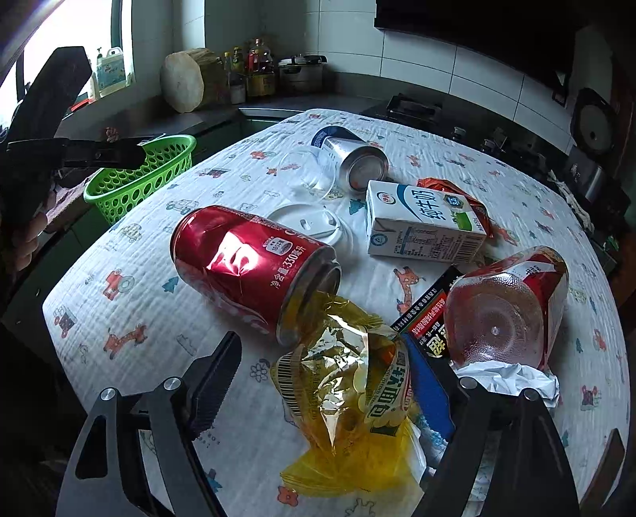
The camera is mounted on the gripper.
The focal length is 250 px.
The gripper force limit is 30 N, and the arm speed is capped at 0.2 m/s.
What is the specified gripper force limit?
30 N
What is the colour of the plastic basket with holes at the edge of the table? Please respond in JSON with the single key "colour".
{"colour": "green"}
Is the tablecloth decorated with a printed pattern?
Yes, it is.
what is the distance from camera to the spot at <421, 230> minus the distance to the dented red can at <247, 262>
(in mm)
~60 millimetres.
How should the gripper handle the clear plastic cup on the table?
Grip it gently to avoid crushing it.
